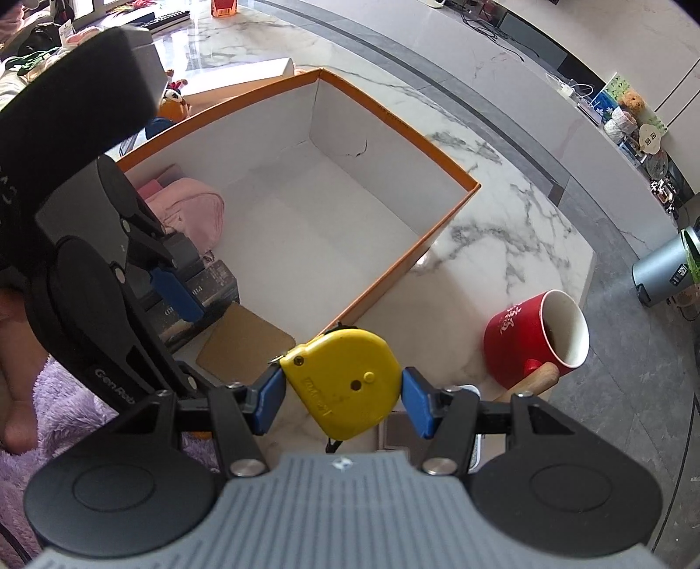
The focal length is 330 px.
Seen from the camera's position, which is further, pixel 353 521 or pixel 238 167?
pixel 238 167

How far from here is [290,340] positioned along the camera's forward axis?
27.5 cm

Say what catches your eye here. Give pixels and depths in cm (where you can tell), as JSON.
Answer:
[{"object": "yellow plastic tape measure", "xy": [346, 377], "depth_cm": 11.6}, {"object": "red ceramic mug", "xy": [521, 346]}, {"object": "big orange-edged cardboard box", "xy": [438, 153]}]

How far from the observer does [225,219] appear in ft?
1.000

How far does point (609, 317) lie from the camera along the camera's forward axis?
107.9cm

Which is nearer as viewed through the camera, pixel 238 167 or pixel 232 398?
pixel 232 398

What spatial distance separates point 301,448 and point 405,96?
0.537 meters

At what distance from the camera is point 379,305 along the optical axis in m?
0.311

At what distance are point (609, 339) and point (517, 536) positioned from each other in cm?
143.8

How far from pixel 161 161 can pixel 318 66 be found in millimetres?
360

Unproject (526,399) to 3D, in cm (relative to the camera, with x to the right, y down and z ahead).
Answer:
(5.0, 2.9, 8.0)

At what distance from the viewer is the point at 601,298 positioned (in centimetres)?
110.8

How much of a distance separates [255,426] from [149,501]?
0.045 meters

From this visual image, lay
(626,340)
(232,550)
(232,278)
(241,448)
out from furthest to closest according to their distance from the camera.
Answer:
(626,340) → (232,278) → (241,448) → (232,550)

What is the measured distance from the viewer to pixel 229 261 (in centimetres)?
29.1

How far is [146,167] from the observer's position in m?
0.226

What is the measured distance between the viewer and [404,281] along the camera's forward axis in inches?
12.94

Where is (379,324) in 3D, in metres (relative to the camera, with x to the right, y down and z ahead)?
(0.028, 0.025, 0.303)
